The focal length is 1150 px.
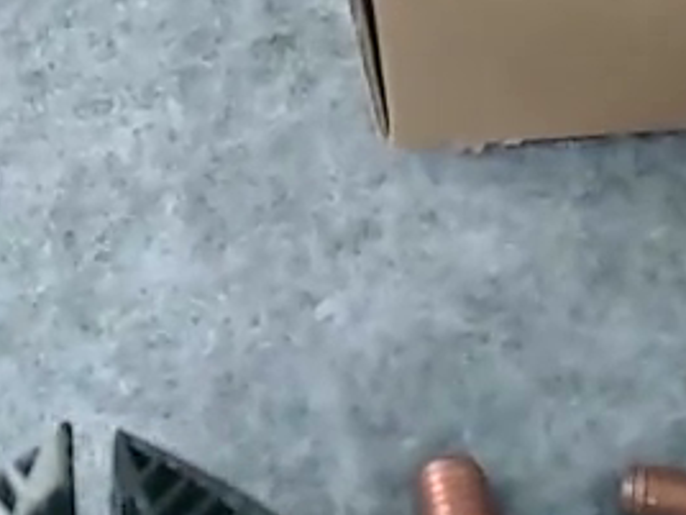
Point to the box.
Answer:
[605, 29]

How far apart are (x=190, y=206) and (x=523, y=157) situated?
5.5 centimetres

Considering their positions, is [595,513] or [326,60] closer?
[595,513]

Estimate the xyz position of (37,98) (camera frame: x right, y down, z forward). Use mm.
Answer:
(-57, -30, 211)

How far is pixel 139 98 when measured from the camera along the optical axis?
207 millimetres

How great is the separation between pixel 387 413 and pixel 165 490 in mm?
63

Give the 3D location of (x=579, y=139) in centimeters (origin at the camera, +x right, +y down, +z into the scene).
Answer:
(3.8, -1.9, 19.3)

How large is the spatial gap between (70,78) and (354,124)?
0.055 m

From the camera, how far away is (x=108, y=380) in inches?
7.27

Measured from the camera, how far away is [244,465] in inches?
6.90

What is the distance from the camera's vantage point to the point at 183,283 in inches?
7.48

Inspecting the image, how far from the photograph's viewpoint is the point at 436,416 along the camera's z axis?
17.4 cm

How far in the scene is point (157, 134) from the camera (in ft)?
0.667

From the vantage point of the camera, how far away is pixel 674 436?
0.168m

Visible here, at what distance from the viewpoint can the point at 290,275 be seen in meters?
0.188

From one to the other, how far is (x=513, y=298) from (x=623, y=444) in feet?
0.088
